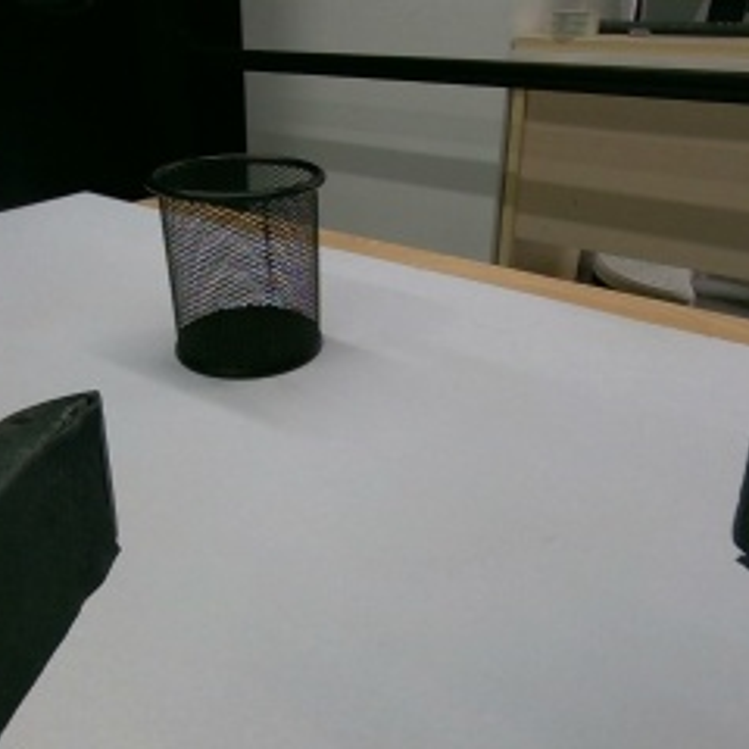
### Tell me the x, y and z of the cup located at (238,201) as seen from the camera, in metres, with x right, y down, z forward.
(-0.057, -0.079, 0.310)

